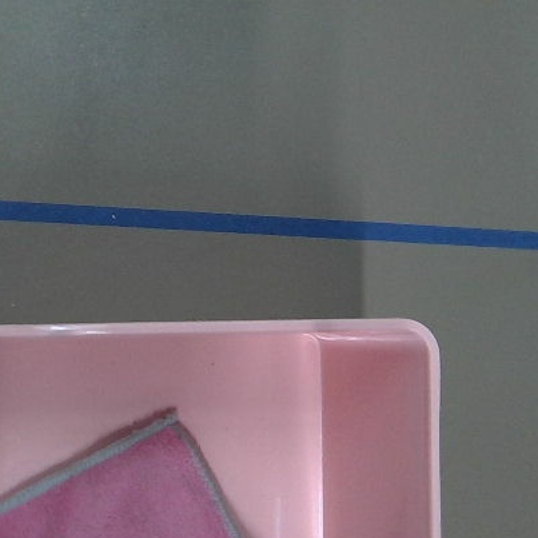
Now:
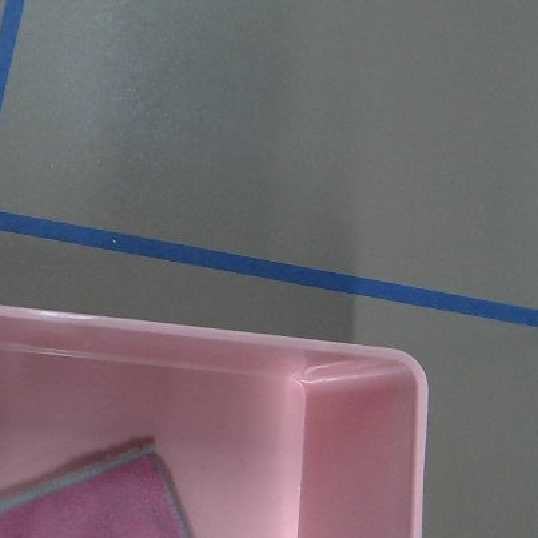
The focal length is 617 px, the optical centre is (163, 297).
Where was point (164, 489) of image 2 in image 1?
[191, 454]
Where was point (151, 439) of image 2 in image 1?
[173, 409]
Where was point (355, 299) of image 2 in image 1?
[363, 245]
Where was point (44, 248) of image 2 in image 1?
[44, 234]
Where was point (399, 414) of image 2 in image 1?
[414, 377]
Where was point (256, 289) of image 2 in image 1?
[262, 247]
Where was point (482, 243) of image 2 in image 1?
[491, 171]
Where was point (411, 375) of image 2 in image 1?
[423, 342]
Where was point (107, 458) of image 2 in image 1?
[133, 431]
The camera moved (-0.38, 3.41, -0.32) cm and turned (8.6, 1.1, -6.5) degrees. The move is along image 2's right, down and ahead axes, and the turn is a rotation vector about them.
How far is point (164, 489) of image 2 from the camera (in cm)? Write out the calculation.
Match in image 1: (191, 454)
Lens distortion: small
Corrected for the turn = (191, 454) rotated by (-8.6, -1.1, 6.5) degrees = (156, 559)
Disparity in y = 559 - 489 = 70 px
Pixels from centre = 559 - 297 = 262 px
Depth = (focal length * move down - pixels from centre * move ahead) / disparity = (617 * 3.41 - 262 * (-0.32)) / 70 = (2103.97 - (-83.84)) / 70 = 2187.81 / 70 = 31.3 cm
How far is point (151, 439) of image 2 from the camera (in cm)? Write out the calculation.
Match in image 1: (173, 409)
Lens distortion: small
Corrected for the turn = (173, 409) rotated by (-8.6, -1.1, 6.5) degrees = (143, 508)
Disparity in y = 508 - 439 = 69 px
Pixels from centre = 508 - 297 = 211 px
Depth = (focal length * move down - pixels from centre * move ahead) / disparity = (617 * 3.41 - 211 * (-0.32)) / 69 = (2103.97 - (-67.52)) / 69 = 2171.49 / 69 = 31.5 cm
